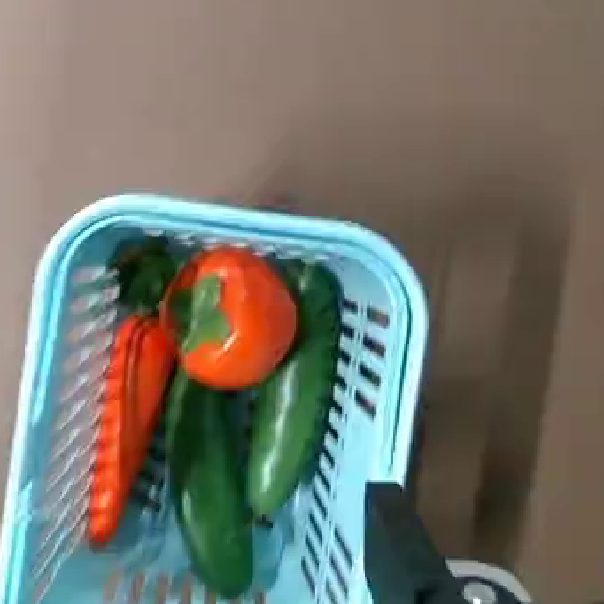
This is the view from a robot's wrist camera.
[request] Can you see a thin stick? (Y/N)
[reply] N
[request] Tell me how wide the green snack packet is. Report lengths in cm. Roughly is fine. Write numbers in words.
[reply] green snack packet not visible
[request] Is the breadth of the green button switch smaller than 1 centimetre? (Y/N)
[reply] green button switch not visible
